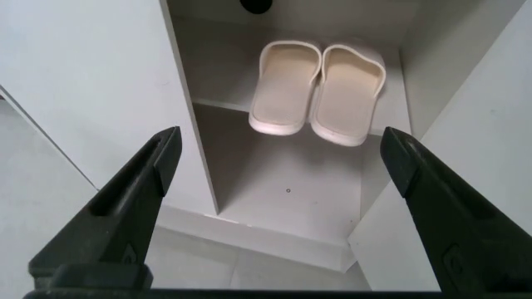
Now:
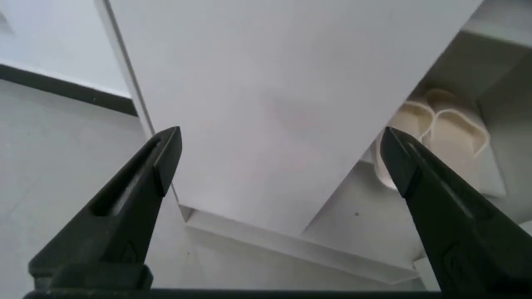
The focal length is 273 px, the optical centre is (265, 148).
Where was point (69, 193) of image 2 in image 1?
[26, 191]
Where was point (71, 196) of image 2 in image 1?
[27, 194]
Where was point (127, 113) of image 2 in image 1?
hidden
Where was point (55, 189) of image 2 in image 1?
[13, 188]
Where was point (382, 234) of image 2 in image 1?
[313, 210]
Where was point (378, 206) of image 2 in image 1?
[313, 181]
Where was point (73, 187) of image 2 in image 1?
[31, 185]
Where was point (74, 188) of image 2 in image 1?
[31, 186]
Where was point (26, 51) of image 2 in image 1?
out of view
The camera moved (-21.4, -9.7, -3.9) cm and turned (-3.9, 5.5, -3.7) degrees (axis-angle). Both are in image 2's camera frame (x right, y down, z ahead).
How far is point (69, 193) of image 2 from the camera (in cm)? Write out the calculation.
Match in image 1: (26, 191)
Lens distortion: small
Without the rotation = (26, 191) rotated by (3.9, -5.5, 3.7) degrees = (-25, 158)
Shift in x = -25 − 69 = -94 px
Pixels from centre = -25 − 265 = -290 px
Depth = (focal length × move right − pixels from centre × move ahead) ÷ shift = (273 × (-21.4) − (-290) × (-3.9)) ÷ (-94) = (-5842.2 − 1131) ÷ (-94) = -6973.2 ÷ (-94) = 74.2 cm
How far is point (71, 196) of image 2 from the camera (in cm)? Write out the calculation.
Match in image 1: (27, 194)
Lens distortion: small
Without the rotation = (27, 194) rotated by (3.9, -5.5, 3.7) degrees = (-24, 161)
Shift in x = -24 − 71 = -95 px
Pixels from centre = -24 − 265 = -289 px
Depth = (focal length × move right − pixels from centre × move ahead) ÷ shift = (273 × (-21.4) − (-289) × (-3.9)) ÷ (-95) = (-5842.2 − 1127.1) ÷ (-95) = -6969.3 ÷ (-95) = 73.4 cm
